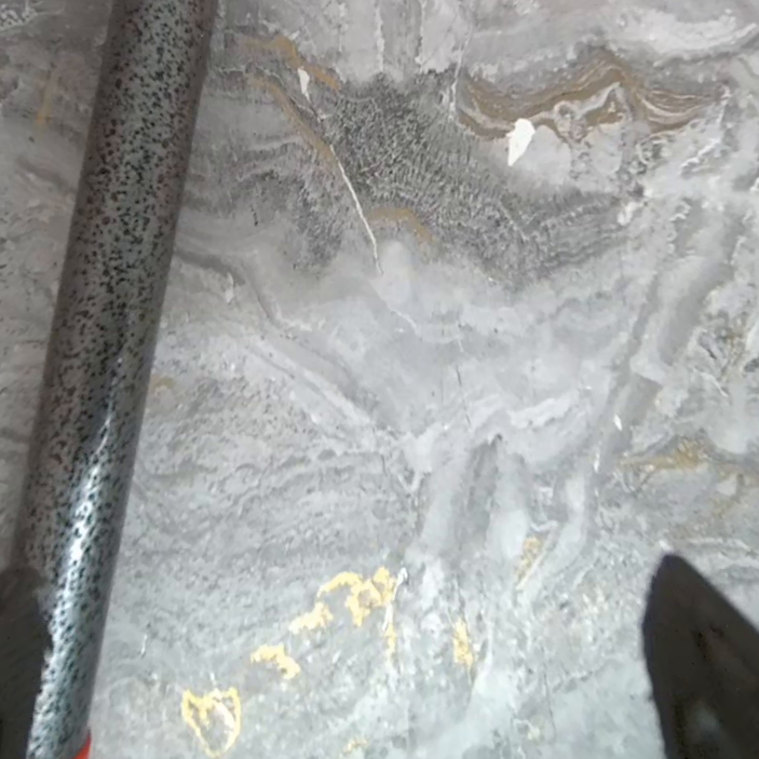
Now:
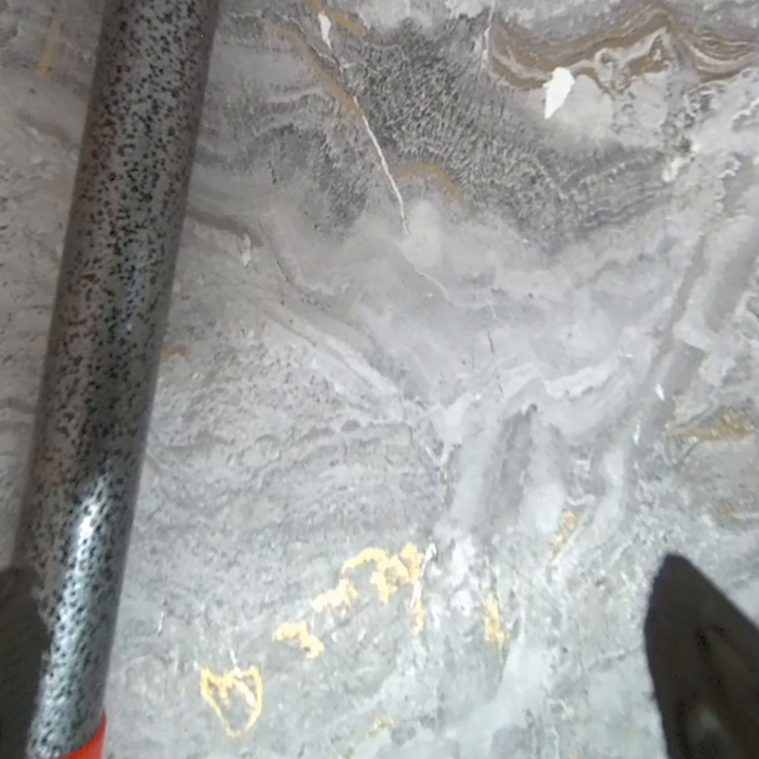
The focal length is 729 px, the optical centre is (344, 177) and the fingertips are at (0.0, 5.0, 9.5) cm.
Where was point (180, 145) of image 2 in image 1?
[169, 191]
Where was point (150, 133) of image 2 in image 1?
[141, 180]
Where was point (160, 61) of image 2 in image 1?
[151, 115]
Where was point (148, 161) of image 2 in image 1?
[139, 206]
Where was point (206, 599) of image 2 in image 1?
[188, 622]
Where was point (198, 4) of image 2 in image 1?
[187, 63]
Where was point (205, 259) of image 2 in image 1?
[191, 297]
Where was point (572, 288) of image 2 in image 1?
[534, 324]
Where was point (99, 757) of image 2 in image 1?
out of view
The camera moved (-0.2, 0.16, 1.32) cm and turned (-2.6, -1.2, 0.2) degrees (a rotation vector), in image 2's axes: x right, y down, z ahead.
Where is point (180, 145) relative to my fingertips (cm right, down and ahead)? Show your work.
Same point in image 1: (169, 191)
Lens distortion: small, but non-square pixels can throw off triangulation
Depth by eye ~ 14.0 cm
Right of the camera = (x - centre x) * depth / focal length = (180 - 344) * 14.0 / 729 = -3.1 cm
Down from the camera = (y - centre y) * depth / focal length = (145 - 177) * 14.0 / 729 = -0.6 cm
Offset = (right, down, depth) - fingertips = (-3.1, -0.6, 14.0) - (0.0, 5.0, 9.5) = (-3.1, -5.6, 4.5) cm
Is that point where the fingertips would close? no
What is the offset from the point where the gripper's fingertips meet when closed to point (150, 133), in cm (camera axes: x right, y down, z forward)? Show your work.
Same point in image 1: (141, 180)
Lens distortion: small, but non-square pixels can throw off triangulation
Depth by eye ~ 13.6 cm
Right of the camera = (x - centre x) * depth / focal length = (150 - 344) * 13.6 / 729 = -3.6 cm
Down from the camera = (y - centre y) * depth / focal length = (133 - 177) * 13.6 / 729 = -0.8 cm
Offset = (right, down, depth) - fingertips = (-3.6, -0.8, 13.6) - (0.0, 5.0, 9.5) = (-3.6, -5.8, 4.1) cm
Is that point where the fingertips would close? no
